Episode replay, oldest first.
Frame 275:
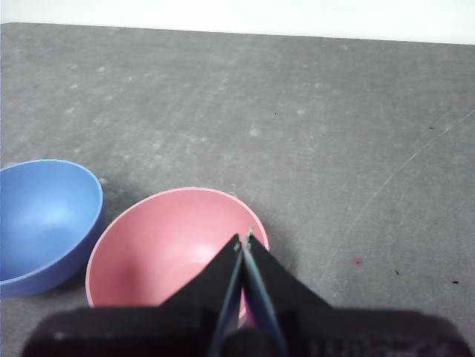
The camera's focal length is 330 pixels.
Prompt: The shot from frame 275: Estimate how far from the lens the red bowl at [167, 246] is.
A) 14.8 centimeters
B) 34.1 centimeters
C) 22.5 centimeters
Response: B

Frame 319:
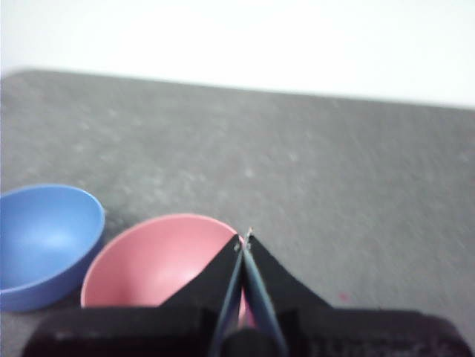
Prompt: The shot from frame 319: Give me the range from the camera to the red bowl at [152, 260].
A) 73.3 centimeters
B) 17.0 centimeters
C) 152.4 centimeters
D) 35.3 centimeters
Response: D

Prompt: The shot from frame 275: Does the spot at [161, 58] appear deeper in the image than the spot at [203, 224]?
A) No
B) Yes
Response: B

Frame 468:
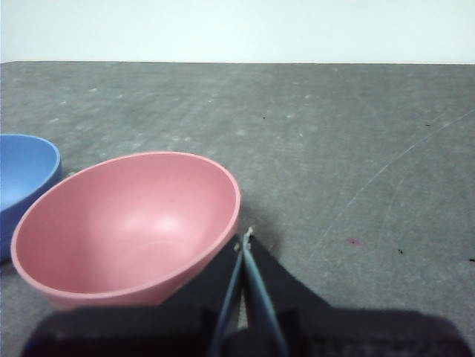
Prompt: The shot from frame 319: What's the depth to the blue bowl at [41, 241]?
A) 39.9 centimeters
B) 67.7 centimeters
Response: A

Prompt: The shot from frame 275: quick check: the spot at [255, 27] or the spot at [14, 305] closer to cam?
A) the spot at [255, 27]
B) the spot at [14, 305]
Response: B

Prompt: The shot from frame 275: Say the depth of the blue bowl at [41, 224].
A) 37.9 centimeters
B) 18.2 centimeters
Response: A

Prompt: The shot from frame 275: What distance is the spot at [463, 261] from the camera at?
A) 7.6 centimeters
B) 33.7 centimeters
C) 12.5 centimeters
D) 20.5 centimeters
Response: B

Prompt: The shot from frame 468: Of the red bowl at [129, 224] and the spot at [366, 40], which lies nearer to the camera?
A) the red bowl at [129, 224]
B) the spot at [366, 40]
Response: A

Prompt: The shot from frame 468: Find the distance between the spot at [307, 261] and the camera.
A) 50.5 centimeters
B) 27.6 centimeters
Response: B

